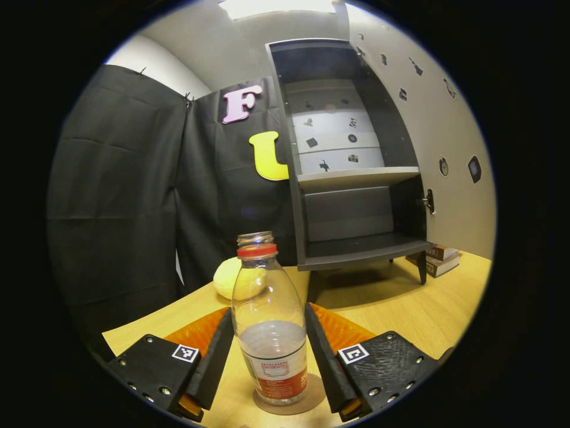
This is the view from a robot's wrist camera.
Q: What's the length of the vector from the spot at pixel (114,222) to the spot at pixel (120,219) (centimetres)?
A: 4.7cm
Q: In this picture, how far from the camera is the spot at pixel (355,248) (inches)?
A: 19.3in
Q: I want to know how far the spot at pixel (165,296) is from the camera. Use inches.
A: 33.1in
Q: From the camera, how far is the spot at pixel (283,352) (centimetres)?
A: 10.1cm
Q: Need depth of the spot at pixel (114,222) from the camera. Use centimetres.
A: 66.2cm
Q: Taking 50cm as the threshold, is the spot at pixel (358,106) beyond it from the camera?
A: yes
